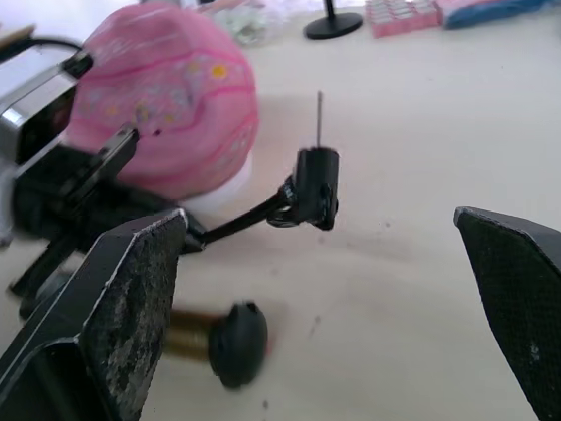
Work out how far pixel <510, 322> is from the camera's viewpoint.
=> Roughly 3.2 in.
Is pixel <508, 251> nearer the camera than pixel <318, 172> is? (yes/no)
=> Yes.
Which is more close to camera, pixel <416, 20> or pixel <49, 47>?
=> Pixel <49, 47>.
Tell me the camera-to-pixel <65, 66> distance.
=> Roughly 7.7 in.
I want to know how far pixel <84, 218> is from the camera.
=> Roughly 8.6 in.
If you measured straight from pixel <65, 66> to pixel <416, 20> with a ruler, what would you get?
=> Roughly 20.1 in.
